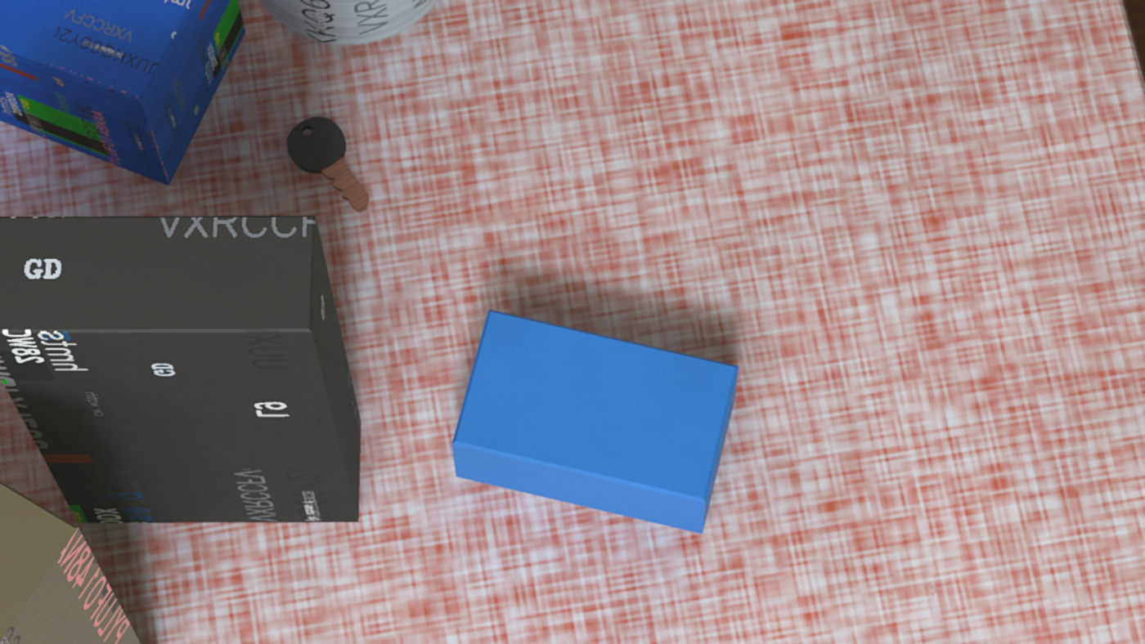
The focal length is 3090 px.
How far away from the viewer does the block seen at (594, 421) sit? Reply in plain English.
The z-distance from the camera to the block seen at (594, 421) is 1025 mm.
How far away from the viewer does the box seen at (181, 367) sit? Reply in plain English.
The z-distance from the camera to the box seen at (181, 367) is 907 mm.
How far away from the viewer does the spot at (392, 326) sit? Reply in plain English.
The z-distance from the camera to the spot at (392, 326) is 1077 mm.
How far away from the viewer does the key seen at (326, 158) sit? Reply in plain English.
The z-distance from the camera to the key seen at (326, 158) is 1096 mm.
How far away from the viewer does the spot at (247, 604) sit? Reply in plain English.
The z-distance from the camera to the spot at (247, 604) is 1042 mm.
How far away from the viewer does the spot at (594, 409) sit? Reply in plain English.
The z-distance from the camera to the spot at (594, 409) is 1026 mm.
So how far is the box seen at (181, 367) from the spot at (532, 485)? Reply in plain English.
Between the box seen at (181, 367) and the spot at (532, 485), the distance is 175 mm.
